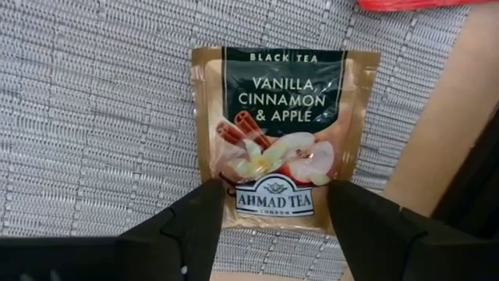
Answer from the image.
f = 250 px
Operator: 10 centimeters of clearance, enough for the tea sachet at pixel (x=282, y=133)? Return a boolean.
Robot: true
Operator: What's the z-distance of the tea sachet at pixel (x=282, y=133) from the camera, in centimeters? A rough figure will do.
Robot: Looks like 9 centimeters.
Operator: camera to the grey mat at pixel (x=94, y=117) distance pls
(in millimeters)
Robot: The camera is 78 millimeters from the grey mat at pixel (x=94, y=117).
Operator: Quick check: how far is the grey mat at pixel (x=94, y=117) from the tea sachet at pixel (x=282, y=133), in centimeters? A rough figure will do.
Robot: That's roughly 6 centimeters.
